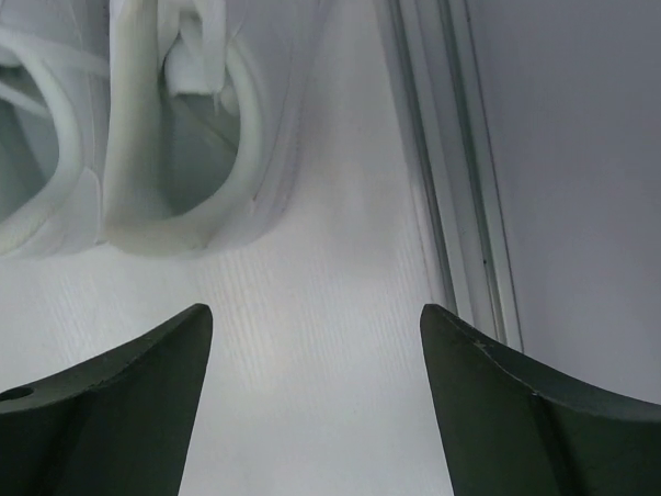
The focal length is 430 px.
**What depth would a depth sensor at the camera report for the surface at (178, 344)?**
approximately 110 mm

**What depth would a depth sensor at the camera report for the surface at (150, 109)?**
approximately 178 mm

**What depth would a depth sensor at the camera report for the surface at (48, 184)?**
approximately 177 mm

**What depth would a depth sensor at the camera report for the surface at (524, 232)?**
approximately 250 mm

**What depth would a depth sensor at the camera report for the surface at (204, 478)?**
approximately 310 mm

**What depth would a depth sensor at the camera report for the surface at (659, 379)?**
approximately 180 mm

